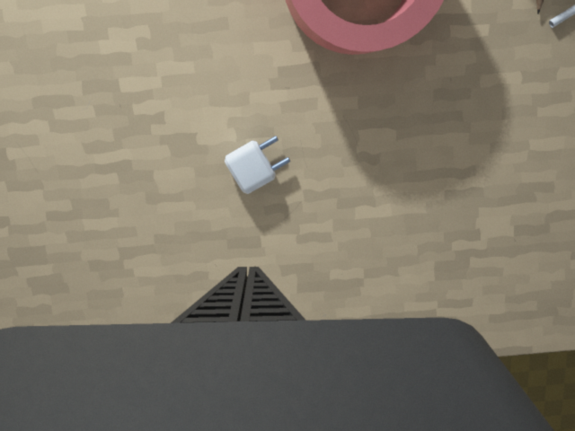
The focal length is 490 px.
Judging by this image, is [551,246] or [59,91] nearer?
[59,91]

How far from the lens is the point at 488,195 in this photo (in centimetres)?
40.3

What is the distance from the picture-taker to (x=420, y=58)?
372mm

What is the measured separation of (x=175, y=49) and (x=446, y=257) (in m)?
0.28

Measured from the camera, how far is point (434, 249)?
1.361 ft

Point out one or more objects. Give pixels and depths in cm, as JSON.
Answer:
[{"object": "charger", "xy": [252, 165], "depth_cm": 37.3}]

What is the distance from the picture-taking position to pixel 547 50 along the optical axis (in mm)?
373

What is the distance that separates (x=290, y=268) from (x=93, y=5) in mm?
250

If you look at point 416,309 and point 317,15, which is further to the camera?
point 416,309

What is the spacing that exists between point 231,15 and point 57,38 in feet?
0.42

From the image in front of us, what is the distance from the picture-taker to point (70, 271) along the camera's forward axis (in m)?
0.41

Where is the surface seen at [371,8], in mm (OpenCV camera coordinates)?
(62, -152, 361)

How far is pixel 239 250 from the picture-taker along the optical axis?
40.9cm

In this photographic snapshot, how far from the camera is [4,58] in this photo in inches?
14.26

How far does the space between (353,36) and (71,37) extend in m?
0.21

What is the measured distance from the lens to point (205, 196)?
15.58 inches

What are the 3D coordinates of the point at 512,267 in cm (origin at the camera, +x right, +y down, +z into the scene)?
(19.3, 4.4, 42.2)

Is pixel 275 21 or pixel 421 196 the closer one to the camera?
pixel 275 21
